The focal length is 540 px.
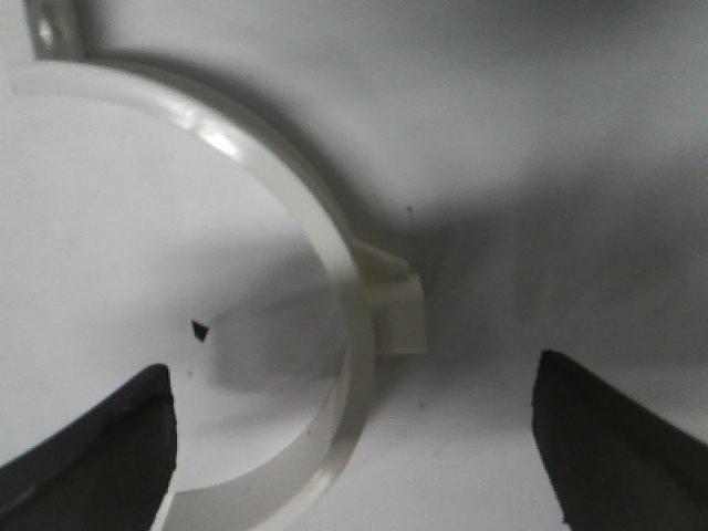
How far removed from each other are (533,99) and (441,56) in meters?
0.024

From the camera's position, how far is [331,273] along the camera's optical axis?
12.1cm

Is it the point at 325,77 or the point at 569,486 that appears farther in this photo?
the point at 325,77

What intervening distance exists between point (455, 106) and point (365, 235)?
1.47 inches

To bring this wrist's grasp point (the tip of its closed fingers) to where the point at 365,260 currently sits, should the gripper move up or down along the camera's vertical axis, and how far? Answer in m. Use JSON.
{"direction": "up", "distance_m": 0.030}

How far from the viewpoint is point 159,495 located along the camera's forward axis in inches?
4.15

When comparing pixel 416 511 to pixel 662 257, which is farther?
pixel 416 511

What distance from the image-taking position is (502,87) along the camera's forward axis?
0.420ft

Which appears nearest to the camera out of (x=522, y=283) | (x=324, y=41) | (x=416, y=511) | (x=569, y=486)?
(x=569, y=486)

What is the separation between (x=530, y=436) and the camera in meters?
0.159

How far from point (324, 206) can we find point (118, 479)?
64mm

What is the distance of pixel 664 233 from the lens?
14.0cm

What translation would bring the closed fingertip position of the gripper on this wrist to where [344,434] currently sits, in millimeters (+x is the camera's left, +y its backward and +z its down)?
(4, -16, 12)

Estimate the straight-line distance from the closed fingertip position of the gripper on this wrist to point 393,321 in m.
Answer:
0.022

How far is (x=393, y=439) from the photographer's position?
0.519 feet

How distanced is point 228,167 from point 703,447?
0.350 ft

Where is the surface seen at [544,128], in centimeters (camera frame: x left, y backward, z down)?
(-4.6, -13.1, -3.0)

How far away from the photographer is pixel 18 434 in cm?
15.5

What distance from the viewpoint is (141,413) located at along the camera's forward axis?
0.318ft

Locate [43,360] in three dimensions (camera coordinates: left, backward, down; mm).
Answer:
(82, -148, 29)

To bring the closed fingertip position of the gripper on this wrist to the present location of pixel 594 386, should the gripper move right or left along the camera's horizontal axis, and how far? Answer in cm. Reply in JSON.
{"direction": "right", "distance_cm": 4.0}

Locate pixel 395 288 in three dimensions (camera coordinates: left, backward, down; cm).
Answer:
(-1.1, -13.1, 0.9)

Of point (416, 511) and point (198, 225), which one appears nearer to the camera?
point (198, 225)

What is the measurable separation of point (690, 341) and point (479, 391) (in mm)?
58

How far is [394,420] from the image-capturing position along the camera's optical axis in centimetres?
15.6

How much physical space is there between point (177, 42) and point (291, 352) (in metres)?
0.081

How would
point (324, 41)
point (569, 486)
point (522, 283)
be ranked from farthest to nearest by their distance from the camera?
1. point (522, 283)
2. point (324, 41)
3. point (569, 486)
